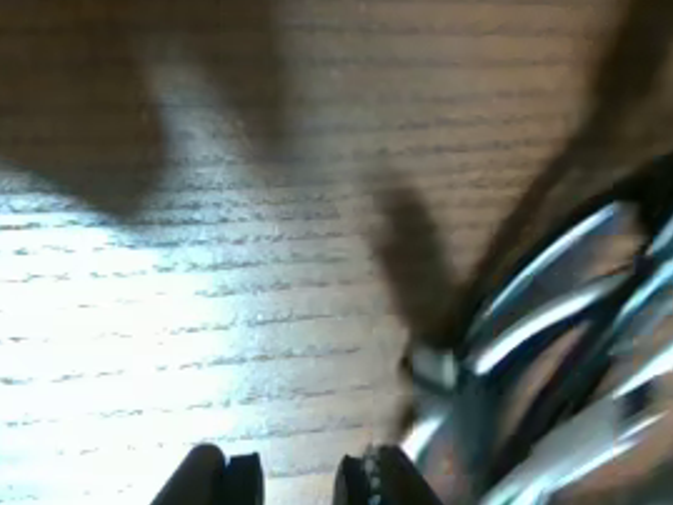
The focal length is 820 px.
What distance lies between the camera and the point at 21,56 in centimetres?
9.1

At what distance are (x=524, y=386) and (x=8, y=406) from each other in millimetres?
90

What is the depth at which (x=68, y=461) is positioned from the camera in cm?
12.7

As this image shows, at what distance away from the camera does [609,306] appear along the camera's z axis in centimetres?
14.9

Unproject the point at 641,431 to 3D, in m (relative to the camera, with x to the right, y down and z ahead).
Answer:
(0.063, 0.037, 0.175)

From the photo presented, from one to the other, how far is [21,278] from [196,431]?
4.1cm

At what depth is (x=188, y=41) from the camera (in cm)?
9.7

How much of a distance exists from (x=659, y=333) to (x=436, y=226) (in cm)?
5.8

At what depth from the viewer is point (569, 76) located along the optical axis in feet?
0.395

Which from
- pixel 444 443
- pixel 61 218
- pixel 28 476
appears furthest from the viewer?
pixel 444 443

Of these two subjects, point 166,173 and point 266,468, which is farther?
point 266,468

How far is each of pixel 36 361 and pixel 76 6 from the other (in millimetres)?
52

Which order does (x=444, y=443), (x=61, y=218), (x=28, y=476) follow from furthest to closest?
(x=444, y=443), (x=28, y=476), (x=61, y=218)

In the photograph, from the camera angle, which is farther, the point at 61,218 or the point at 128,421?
the point at 128,421

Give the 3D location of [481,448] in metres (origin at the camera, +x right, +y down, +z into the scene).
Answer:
(0.028, 0.038, 0.160)

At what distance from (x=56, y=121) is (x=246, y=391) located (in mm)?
56

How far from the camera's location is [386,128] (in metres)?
0.114

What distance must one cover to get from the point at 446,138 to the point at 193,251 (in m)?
0.040

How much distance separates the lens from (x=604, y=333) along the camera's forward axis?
0.501 ft

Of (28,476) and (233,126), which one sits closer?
(233,126)

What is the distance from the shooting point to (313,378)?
0.136m

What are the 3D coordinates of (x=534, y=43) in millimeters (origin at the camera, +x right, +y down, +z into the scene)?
(28, -30, 115)

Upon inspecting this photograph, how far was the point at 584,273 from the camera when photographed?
143 mm
